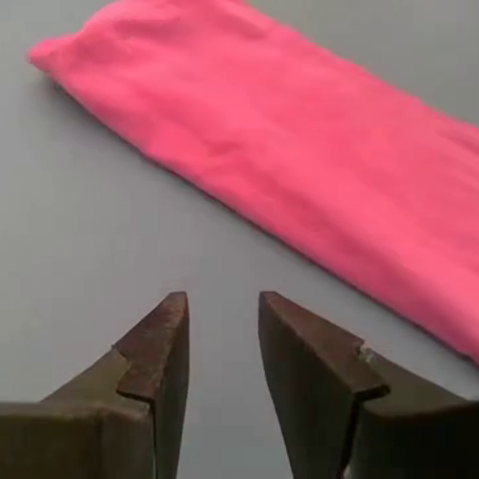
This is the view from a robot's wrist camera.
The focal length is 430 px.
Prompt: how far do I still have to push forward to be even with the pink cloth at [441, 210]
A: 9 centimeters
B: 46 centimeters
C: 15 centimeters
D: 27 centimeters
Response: A

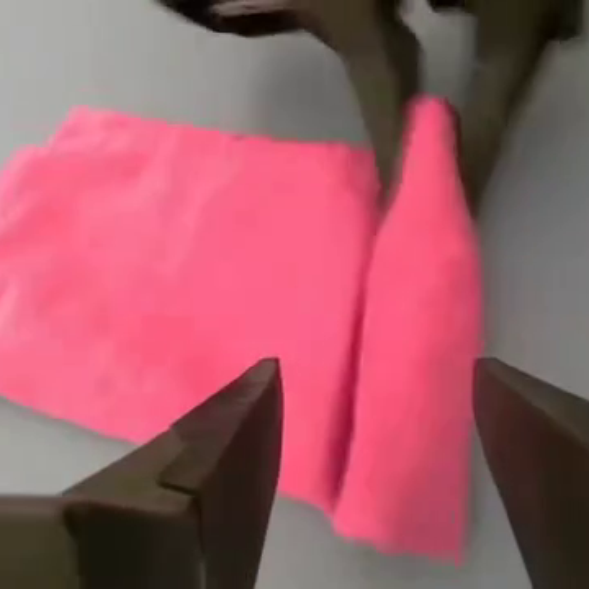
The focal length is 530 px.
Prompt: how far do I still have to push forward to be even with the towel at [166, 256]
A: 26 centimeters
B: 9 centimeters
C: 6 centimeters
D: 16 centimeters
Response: B

